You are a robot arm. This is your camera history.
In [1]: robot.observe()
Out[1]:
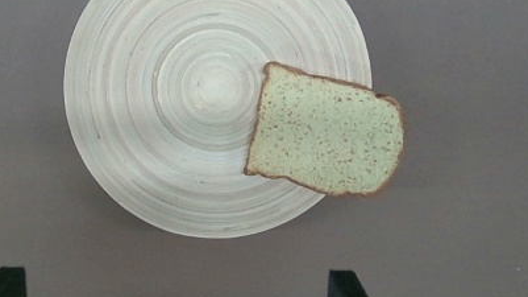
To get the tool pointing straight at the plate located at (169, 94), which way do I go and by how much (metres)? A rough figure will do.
0.03 metres left / 0.02 metres up.
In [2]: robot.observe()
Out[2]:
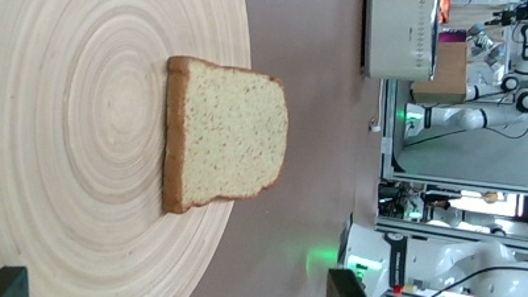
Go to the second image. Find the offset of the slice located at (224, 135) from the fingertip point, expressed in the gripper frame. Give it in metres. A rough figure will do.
0.02 metres right / 0.00 metres up / 0.25 metres forward.
